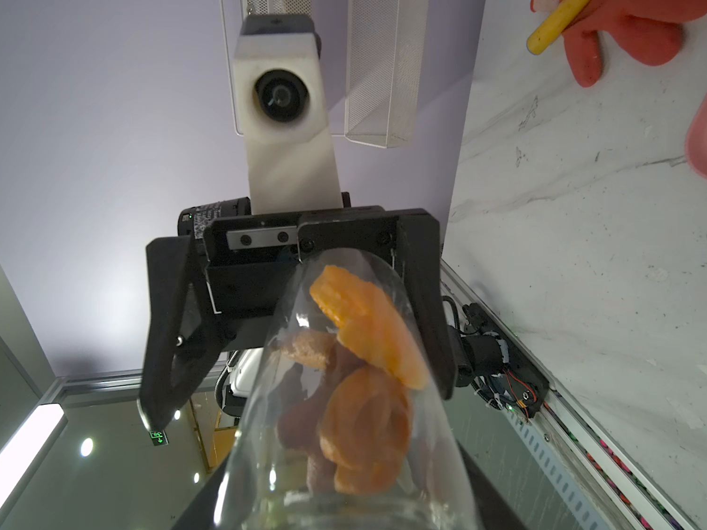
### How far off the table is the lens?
The camera is at 34.3 centimetres.

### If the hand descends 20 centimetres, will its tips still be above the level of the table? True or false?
true

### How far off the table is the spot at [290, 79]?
Its height is 34.0 centimetres.

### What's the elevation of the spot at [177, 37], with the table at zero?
It's 51.1 centimetres up.

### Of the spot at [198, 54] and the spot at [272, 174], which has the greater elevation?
It's the spot at [198, 54].

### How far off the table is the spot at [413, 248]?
It's 28.9 centimetres up.

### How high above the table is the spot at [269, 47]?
Its height is 34.8 centimetres.

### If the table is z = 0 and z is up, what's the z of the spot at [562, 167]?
Its height is 0.0 centimetres.

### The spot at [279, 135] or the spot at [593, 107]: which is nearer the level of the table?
It's the spot at [593, 107].

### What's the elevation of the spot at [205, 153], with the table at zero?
Its height is 49.8 centimetres.

